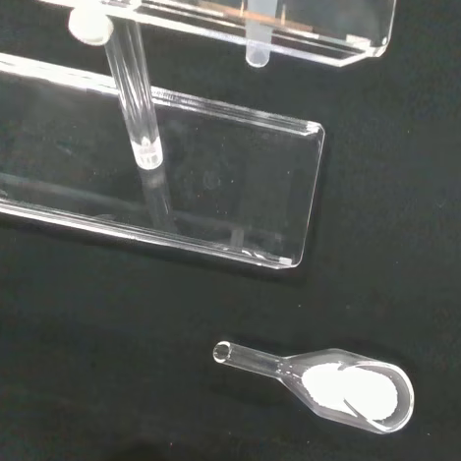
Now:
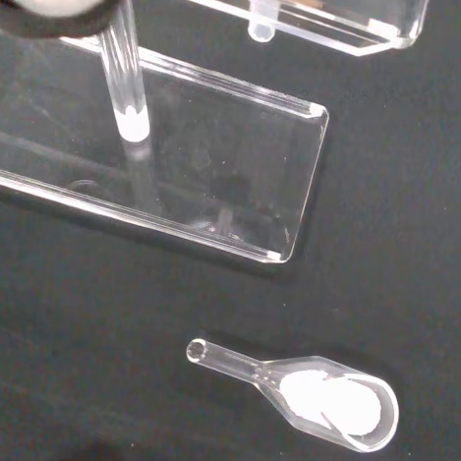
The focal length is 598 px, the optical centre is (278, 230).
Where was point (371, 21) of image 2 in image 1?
[348, 36]
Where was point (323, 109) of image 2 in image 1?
[319, 126]
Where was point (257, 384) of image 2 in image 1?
[280, 379]
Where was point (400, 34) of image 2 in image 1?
[373, 44]
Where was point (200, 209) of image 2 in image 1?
[214, 226]
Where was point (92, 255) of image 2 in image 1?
[120, 274]
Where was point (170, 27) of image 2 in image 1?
[174, 65]
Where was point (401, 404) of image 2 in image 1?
[415, 387]
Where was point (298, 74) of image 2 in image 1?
[293, 96]
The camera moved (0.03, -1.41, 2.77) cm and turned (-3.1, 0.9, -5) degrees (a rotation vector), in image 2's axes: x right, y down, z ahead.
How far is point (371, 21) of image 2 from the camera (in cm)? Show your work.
In image 1: (348, 36)
Lens distortion: small
With the camera's turn undone = (348, 36) rotated by (3.1, -0.9, 5) degrees = (358, 7)
Parallax in y = 7 - 21 = -14 px
Pixels from centre = 7 - 230 = -223 px
Depth = (focal length * move down - pixels from centre * move ahead) / parallax = (598 * (-1.41) - (-223) * 2.77) / (-14) = (-843.18 - (-617.71)) / (-14) = -225.47 / (-14) = 16.1 cm
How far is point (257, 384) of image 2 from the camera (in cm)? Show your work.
In image 1: (280, 379)
Lens distortion: small
With the camera's turn undone = (280, 379) rotated by (3.1, -0.9, 5) degrees = (259, 344)
Parallax in y = 344 - 384 = -40 px
Pixels from centre = 344 - 230 = 114 px
Depth = (focal length * move down - pixels from centre * move ahead) / parallax = (598 * (-1.41) - 114 * 2.77) / (-40) = (-843.18 - 315.78) / (-40) = -1158.96 / (-40) = 29.0 cm
